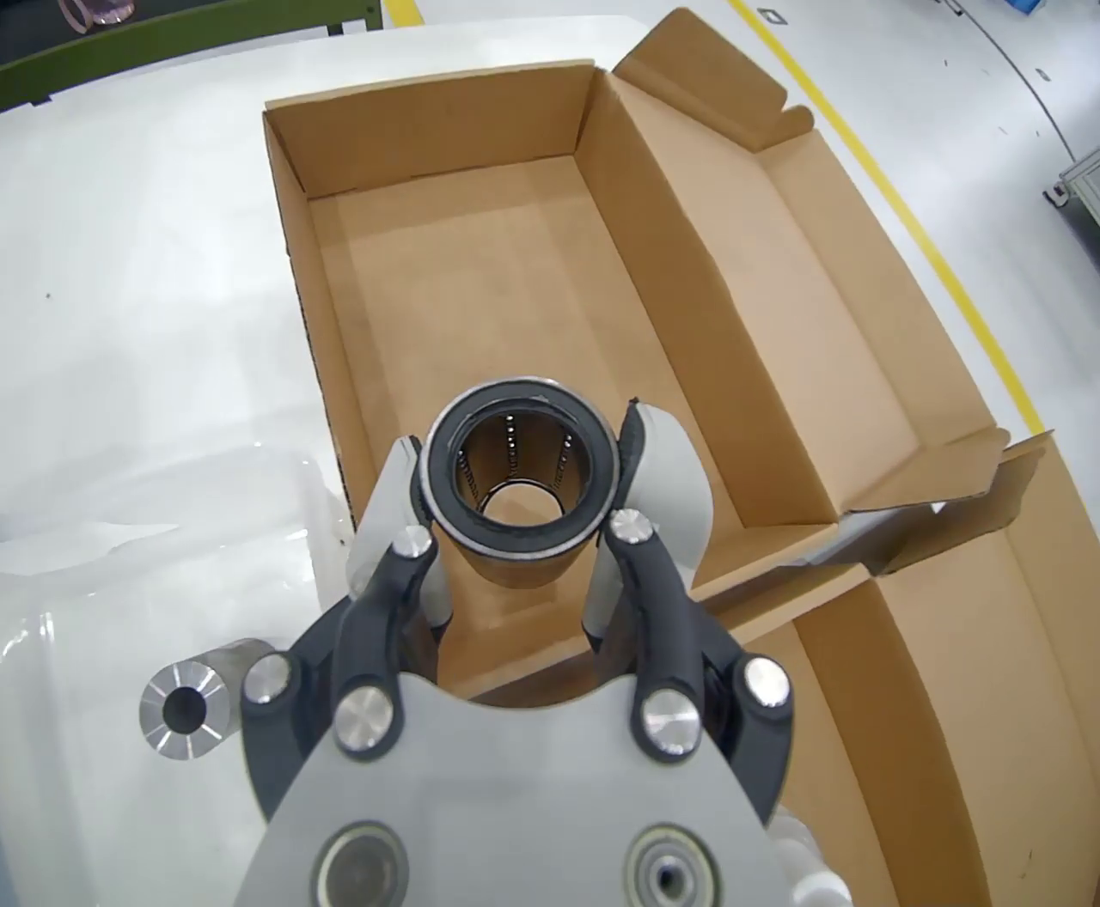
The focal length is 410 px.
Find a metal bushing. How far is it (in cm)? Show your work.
Pixel: (186, 709)
Edge pixels: (195, 655), (223, 739)
Span in pixels = sqrt((223 - 195)**2 + (739 - 655)**2) = 89 px
True span ~ 3.5 cm
Depth = focal length * true span / span in pixels = 410 * 3.5 / 89 = 16.1 cm
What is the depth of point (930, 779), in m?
0.18
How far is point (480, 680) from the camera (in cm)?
15.5
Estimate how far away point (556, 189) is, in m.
0.30
